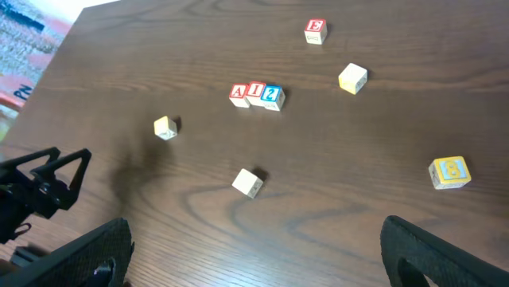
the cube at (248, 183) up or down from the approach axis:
Down.
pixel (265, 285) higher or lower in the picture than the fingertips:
Lower.
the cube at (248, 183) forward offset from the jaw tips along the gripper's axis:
249 millimetres.
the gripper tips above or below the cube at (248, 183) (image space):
Below.
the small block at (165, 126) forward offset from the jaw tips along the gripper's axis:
384 millimetres.
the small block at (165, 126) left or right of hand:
Left.
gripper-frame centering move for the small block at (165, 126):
Left 168 millimetres, down 104 millimetres.
